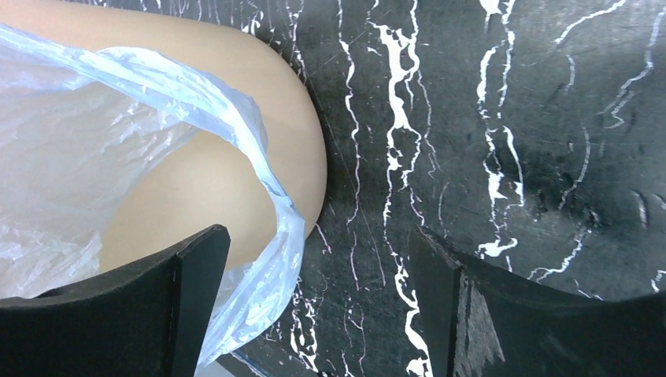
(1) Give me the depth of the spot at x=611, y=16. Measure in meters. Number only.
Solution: 0.142
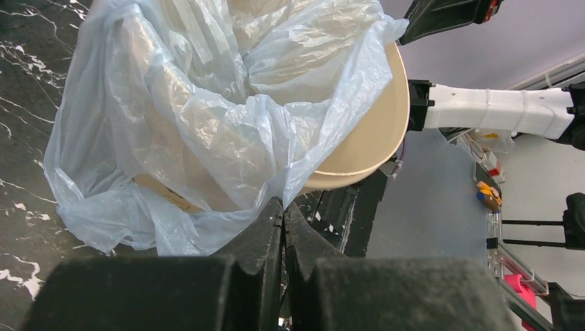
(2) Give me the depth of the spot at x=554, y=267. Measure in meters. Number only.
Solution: 1.849
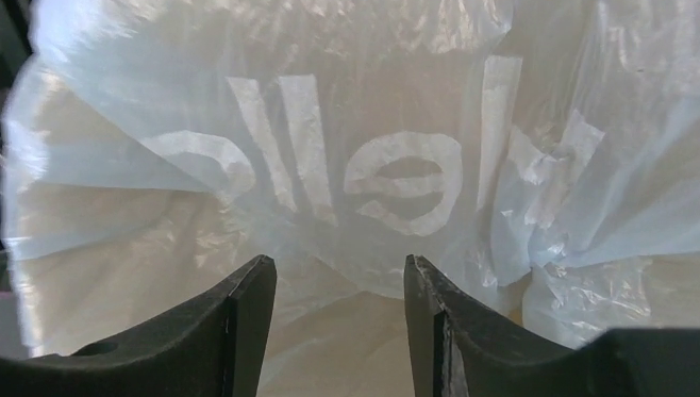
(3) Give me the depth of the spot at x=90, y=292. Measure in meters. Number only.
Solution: 0.169
